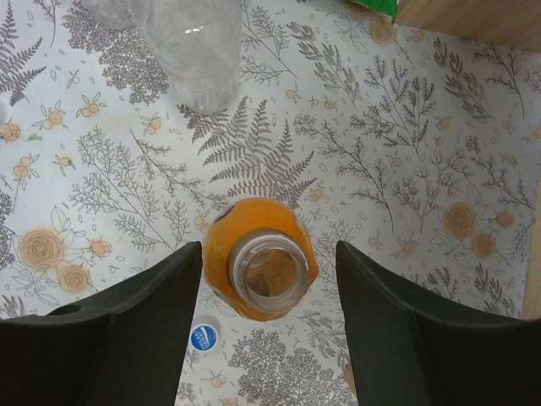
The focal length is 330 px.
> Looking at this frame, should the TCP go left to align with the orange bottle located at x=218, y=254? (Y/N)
Y.
